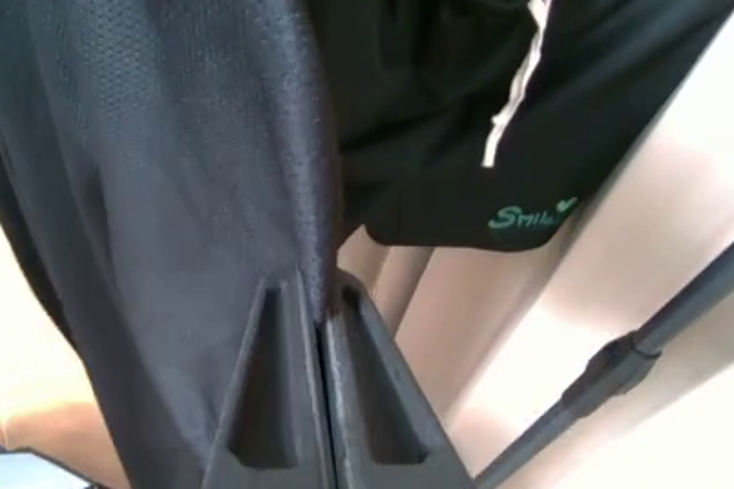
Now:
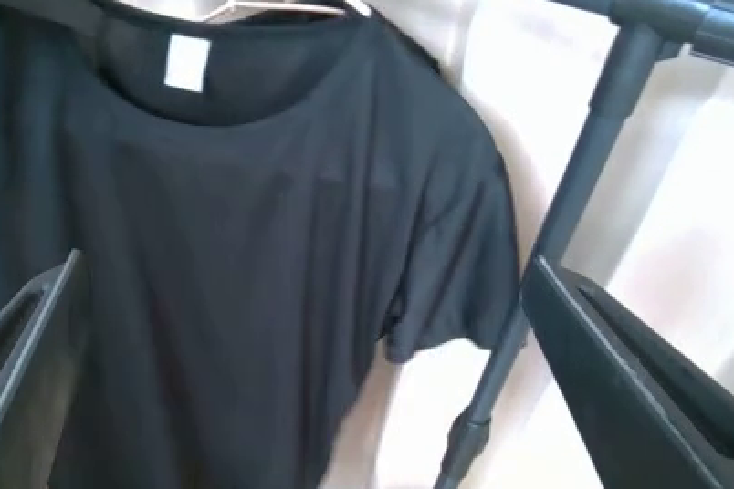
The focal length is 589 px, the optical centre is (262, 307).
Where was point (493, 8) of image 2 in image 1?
out of view
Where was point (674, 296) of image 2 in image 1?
out of view
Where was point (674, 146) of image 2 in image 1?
out of view
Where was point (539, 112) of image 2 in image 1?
out of view
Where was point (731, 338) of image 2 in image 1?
out of view
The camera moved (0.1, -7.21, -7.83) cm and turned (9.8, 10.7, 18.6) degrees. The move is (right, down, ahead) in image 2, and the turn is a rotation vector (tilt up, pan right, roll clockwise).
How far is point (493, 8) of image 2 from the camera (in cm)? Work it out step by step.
Match in image 1: out of view, so can't triangulate
Estimated depth ≈ 48.2 cm
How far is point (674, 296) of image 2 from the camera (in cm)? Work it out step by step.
Match in image 1: out of view, so can't triangulate
Estimated depth ≈ 54.7 cm
